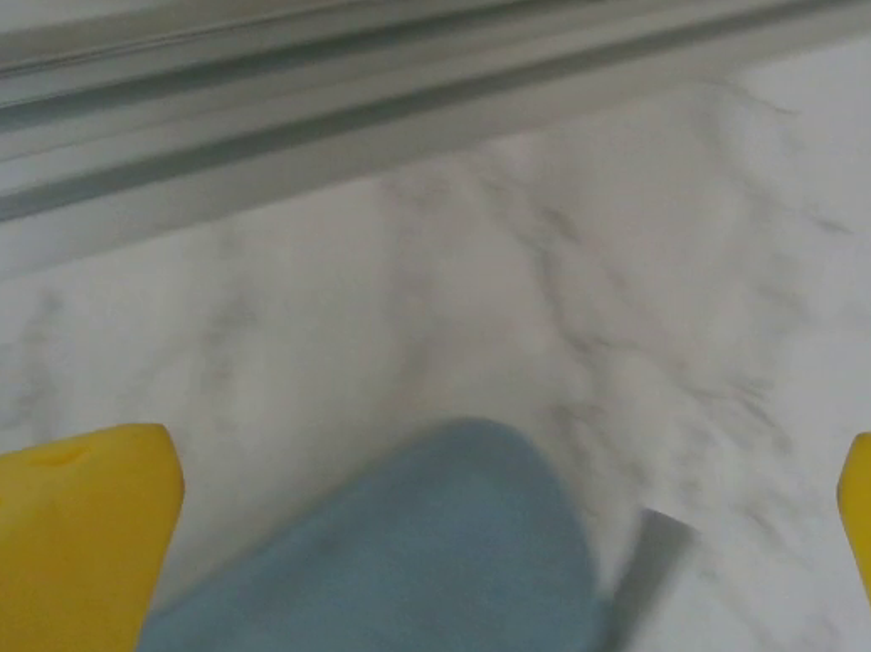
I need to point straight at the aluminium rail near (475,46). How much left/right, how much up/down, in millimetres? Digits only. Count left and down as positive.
(+15, -22)

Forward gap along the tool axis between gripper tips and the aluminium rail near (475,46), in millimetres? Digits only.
179

